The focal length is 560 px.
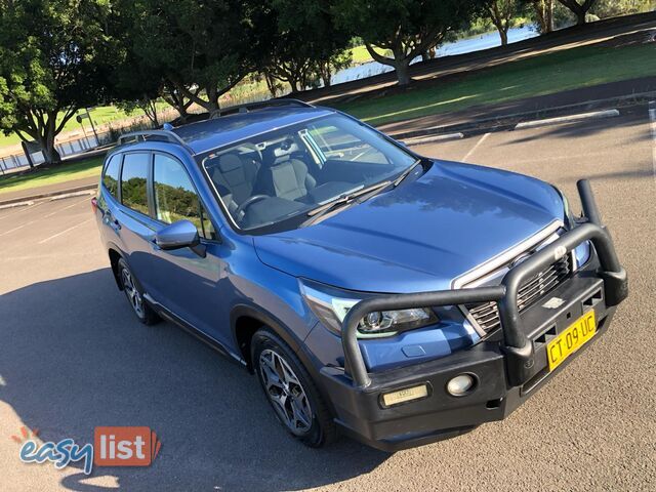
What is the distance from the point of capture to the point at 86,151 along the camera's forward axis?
148 feet

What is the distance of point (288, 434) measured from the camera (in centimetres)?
350

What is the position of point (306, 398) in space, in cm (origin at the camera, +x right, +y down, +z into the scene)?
(-11, 83, 305)

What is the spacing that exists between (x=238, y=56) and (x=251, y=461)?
103 feet

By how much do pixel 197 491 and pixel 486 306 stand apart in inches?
76.6

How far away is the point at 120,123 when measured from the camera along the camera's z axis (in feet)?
244

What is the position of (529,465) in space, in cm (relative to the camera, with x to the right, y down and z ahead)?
(103, 112, 284)

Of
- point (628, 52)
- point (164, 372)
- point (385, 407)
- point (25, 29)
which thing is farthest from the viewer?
point (25, 29)

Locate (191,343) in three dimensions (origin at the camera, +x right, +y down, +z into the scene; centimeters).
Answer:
(-127, 91, 516)

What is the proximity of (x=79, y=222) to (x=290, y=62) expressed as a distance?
107 feet

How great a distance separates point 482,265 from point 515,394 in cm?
63

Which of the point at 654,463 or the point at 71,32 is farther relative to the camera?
the point at 71,32

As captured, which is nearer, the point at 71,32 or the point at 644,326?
the point at 644,326

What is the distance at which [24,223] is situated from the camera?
1454 centimetres

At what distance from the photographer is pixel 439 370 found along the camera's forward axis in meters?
2.53

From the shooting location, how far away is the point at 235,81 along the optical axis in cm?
3338

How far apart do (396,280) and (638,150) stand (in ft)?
20.3

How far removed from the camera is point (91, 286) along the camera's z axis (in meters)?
7.48

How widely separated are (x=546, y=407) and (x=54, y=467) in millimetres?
3186

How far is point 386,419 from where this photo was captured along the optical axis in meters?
2.61

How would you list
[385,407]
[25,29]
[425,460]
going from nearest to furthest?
[385,407] < [425,460] < [25,29]

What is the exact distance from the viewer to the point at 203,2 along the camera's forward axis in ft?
95.2
